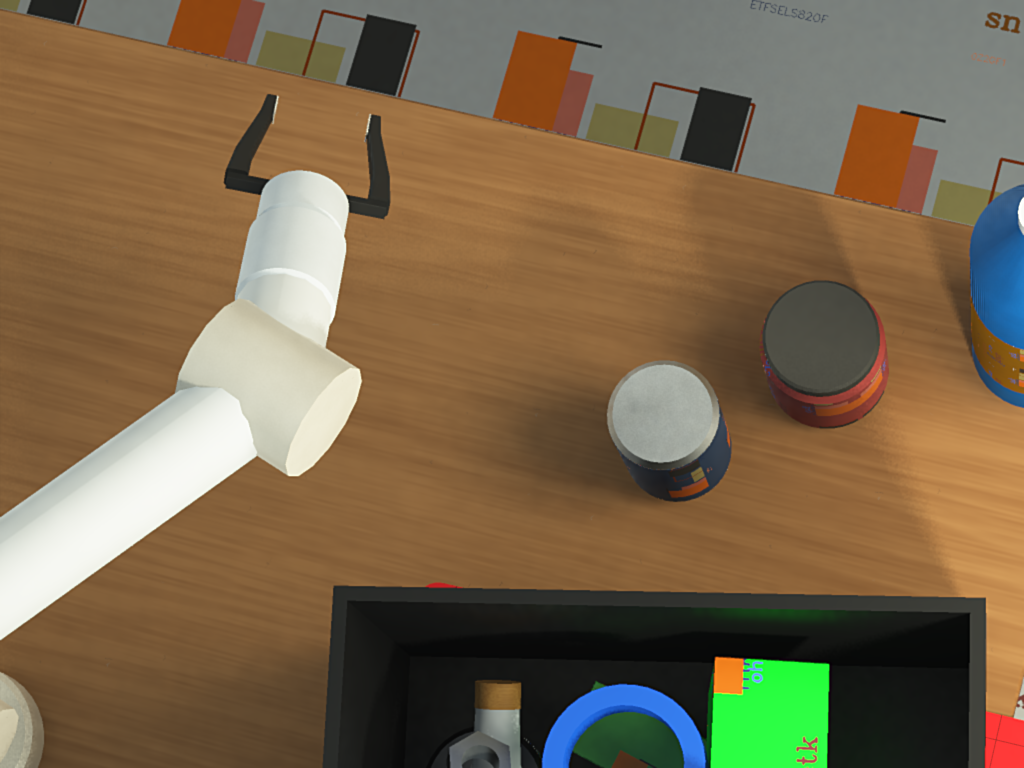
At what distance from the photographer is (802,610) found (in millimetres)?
1875

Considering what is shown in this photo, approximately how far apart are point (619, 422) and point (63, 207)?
18.75 inches

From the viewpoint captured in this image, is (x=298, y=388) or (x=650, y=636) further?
(x=650, y=636)

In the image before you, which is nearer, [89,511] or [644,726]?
[89,511]

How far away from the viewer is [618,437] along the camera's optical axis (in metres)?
2.029

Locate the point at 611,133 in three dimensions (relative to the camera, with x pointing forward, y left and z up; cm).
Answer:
(314.2, -10.1, 25.4)

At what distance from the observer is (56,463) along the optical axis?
2200mm

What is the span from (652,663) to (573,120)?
3.772 feet

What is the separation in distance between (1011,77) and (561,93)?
454 mm

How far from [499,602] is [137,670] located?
36.4 cm

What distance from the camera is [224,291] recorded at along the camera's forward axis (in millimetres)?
2212

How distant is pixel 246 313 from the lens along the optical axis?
189.6 centimetres

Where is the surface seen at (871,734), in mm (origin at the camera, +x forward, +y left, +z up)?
(2063, -240, -234)

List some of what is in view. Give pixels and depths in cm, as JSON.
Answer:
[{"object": "can", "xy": [670, 430], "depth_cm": 202.5}]

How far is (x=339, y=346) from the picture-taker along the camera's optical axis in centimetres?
218.9

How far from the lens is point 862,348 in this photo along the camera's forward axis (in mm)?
2033

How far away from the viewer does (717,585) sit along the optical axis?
6.914 ft
